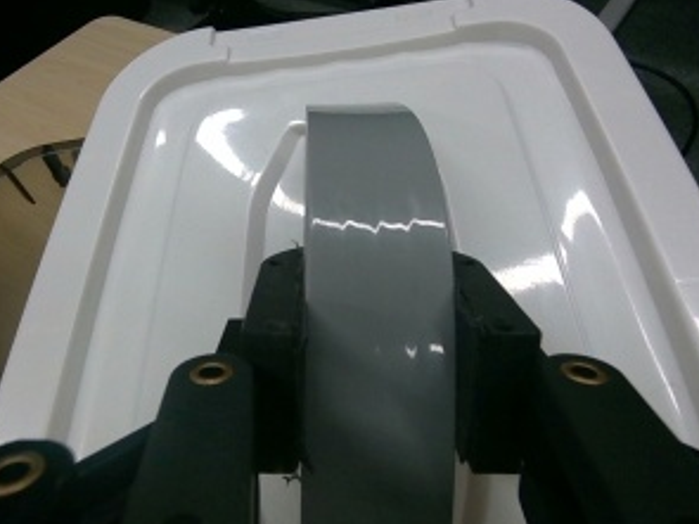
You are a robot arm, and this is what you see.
farther one between point (638, 48) and point (377, 347) = point (638, 48)
3D dist point (638, 48) to point (271, 340) (cm) = 183.4
foreground pick, point (216, 24) vs point (271, 340) = point (271, 340)
point (316, 411) depth (cm) = 8.5
spatial distance point (216, 24) to point (574, 368) (cm) = 186.7
